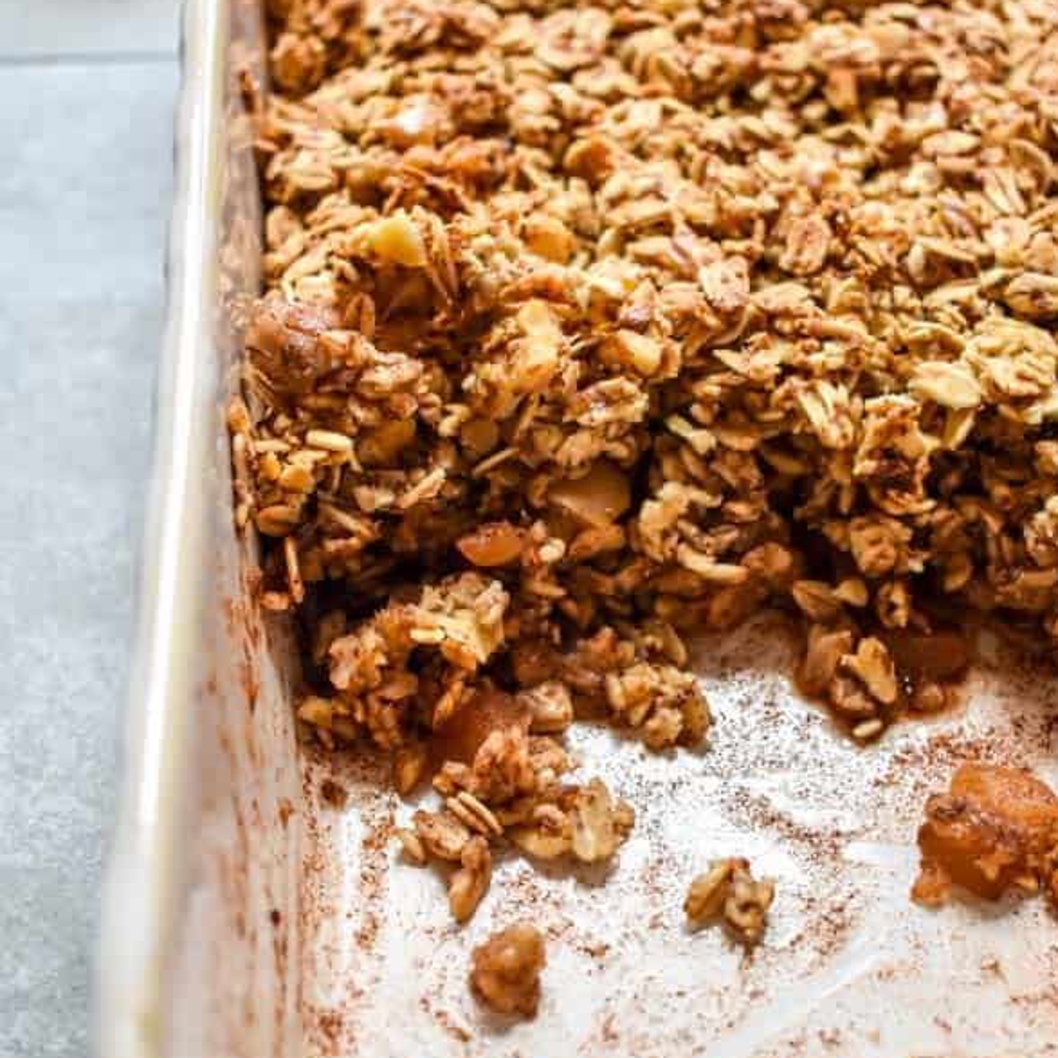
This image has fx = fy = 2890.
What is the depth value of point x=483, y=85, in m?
About 0.480 m.
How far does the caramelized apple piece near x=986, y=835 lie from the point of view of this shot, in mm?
About 443 mm.
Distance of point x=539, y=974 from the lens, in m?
About 0.430 m.
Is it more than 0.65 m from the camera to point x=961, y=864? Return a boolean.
False
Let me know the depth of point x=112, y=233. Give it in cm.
About 56.1 cm.
